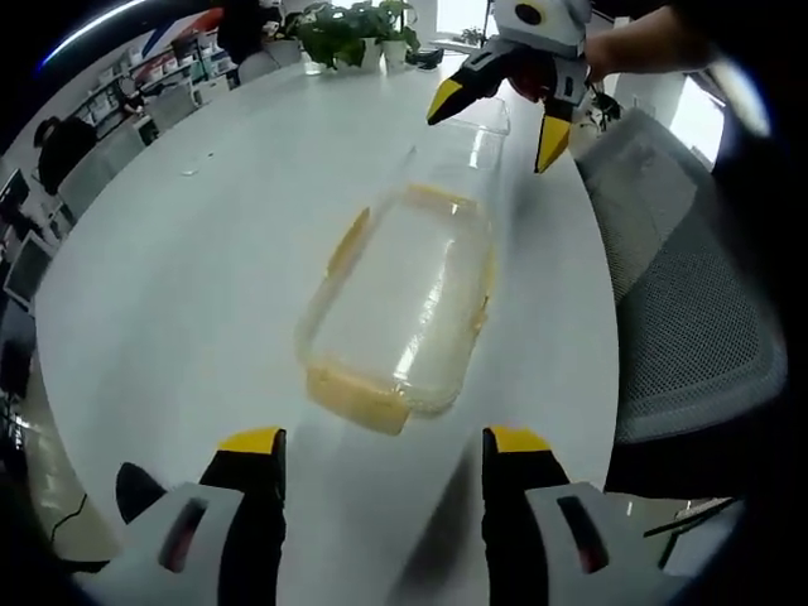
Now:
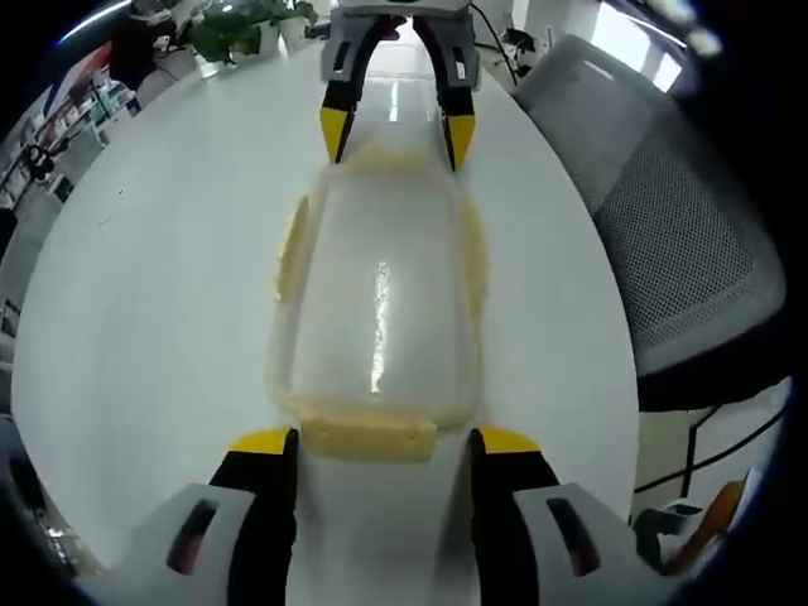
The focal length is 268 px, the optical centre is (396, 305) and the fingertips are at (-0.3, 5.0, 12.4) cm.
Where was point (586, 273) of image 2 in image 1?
[589, 331]
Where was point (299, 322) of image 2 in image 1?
[337, 296]
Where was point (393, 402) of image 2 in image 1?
[385, 376]
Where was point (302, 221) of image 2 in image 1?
[361, 224]
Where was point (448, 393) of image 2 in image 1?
[433, 383]
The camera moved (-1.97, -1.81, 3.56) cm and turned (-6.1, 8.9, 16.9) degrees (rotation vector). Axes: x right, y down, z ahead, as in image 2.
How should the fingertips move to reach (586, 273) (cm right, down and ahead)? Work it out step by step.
Match in image 1: (589, 331)
Lens distortion: large, but it has little effect on this depth
With the camera's turn undone = (589, 331) rotated by (6.1, -8.9, -16.9) degrees = (528, 255)
Disparity in x = 528 - 586 = -58 px
Pixels from centre = 528 - 396 = 132 px
Depth = (focal length × move right - pixels from centre × move ahead) / disparity = (268 × (-1.97) - 132 × 3.56) / (-58) = (-527.96 - 469.92) / (-58) = -997.88 / (-58) = 17.2 cm
Right of the camera ≈ 15.1 cm
Down from the camera ≈ -2.5 cm
Offset = (right, down, depth) - fingertips = (15.1, -2.5, 17.2) - (-0.3, 5.0, 12.4) = (15.4, -7.5, 4.8) cm
Between the fingers? no
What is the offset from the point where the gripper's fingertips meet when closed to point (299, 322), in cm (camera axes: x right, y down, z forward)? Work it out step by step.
Match in image 1: (337, 296)
Lens distortion: small
With the camera's turn undone = (337, 296) rotated by (6.1, -8.9, -16.9) degrees = (287, 291)
Disparity in y = 291 - 322 = -31 px
Pixels from centre = 291 - 305 = -14 px
Depth = (focal length × move down - pixels from centre × move ahead) / disparity = (268 × (-1.81) - (-14) × 3.56) / (-31) = (-485.08 - (-49.84)) / (-31) = -435.24 / (-31) = 14.0 cm
Right of the camera ≈ -5.3 cm
Down from the camera ≈ 0.9 cm
Offset = (right, down, depth) - fingertips = (-5.3, 0.9, 14.0) - (-0.3, 5.0, 12.4) = (-5.0, -4.1, 1.6) cm
Between the fingers? no
